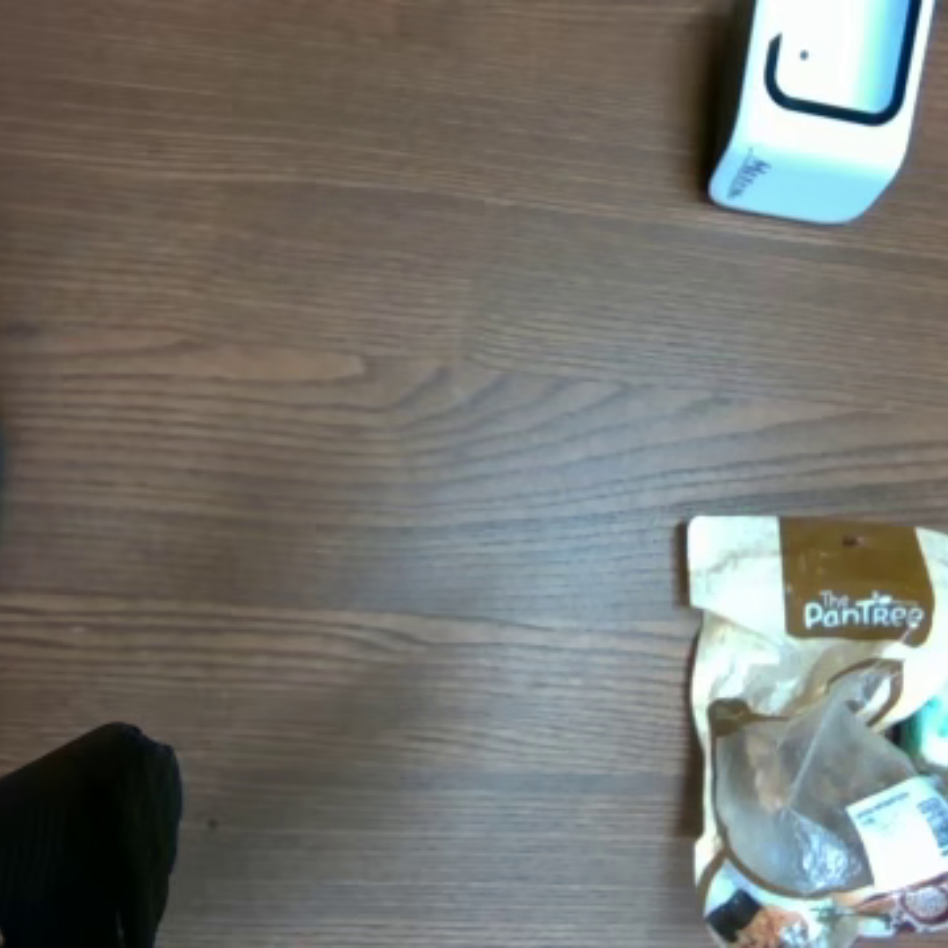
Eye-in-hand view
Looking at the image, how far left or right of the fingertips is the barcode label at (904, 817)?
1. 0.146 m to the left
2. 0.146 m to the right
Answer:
2
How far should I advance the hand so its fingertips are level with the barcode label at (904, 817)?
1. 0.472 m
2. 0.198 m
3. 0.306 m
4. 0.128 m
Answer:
2
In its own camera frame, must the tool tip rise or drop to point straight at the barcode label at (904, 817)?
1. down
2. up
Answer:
1
